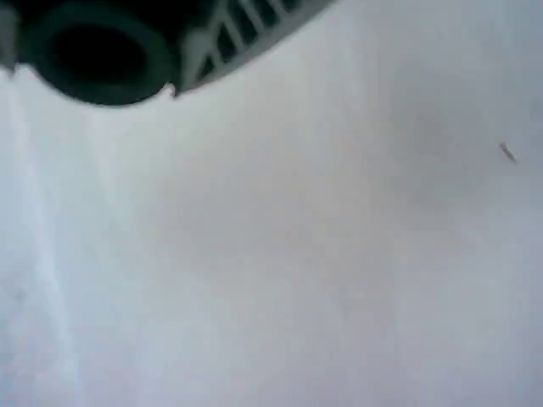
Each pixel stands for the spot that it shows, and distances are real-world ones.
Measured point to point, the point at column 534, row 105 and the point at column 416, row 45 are 6.6cm apart.
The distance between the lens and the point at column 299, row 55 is 21.0cm.
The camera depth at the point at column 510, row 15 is 19.3cm.
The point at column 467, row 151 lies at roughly 19.9cm from the camera.
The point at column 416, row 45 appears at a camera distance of 20.0cm.
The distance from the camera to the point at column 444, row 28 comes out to 19.8cm.
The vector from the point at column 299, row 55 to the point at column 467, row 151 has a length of 10.1cm.
